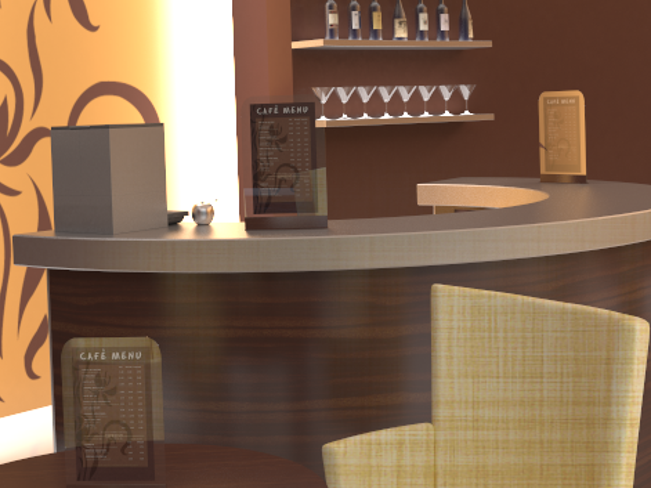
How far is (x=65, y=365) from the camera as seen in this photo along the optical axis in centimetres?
253

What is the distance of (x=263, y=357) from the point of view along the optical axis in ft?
12.0

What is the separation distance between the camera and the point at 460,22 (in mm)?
7071

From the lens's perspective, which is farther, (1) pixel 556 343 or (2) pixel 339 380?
(2) pixel 339 380

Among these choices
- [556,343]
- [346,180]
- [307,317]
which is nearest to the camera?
[556,343]

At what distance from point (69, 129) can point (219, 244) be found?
690mm

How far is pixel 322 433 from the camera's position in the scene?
12.0 ft

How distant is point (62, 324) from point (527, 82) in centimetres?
437

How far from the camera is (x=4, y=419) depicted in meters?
6.06

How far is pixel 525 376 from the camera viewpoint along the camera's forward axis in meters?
3.02

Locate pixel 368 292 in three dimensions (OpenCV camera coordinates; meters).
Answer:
(0.13, 0.14, 3.63)

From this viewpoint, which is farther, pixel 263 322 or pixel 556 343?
pixel 263 322

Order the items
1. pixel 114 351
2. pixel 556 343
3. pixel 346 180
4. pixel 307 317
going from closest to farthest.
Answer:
pixel 114 351, pixel 556 343, pixel 307 317, pixel 346 180

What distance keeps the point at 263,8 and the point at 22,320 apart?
8.53 feet

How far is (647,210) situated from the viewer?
406cm

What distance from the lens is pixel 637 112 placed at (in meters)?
7.91

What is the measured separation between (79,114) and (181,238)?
9.69 feet

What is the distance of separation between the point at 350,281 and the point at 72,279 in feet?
2.92

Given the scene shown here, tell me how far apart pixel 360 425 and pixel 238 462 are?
0.92m

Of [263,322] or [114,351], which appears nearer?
[114,351]

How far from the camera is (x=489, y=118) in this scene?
7083 millimetres

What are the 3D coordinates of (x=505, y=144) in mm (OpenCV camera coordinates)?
(1096, -609, 7478)

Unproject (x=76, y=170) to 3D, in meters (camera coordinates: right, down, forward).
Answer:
(-0.79, -0.23, 3.87)
